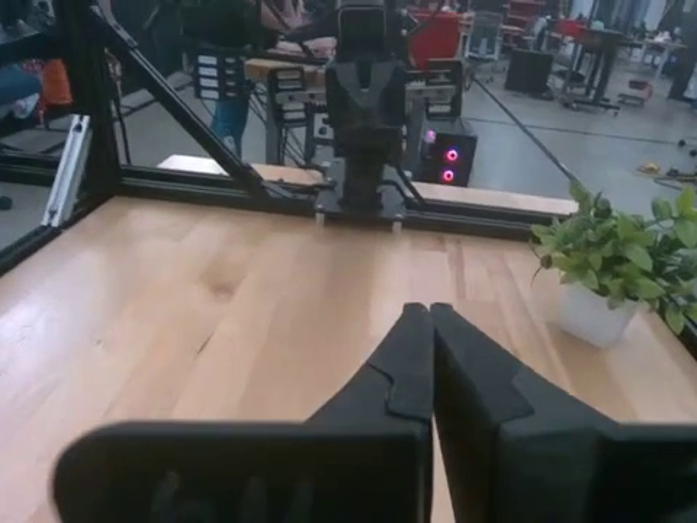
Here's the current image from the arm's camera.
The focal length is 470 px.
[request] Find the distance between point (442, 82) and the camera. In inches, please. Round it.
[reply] 18 inches
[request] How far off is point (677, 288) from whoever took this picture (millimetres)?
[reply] 376 millimetres
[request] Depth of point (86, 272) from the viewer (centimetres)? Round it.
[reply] 52 centimetres
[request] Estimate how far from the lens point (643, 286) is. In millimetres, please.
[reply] 371 millimetres
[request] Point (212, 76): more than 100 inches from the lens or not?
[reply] No
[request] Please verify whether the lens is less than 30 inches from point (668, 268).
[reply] Yes
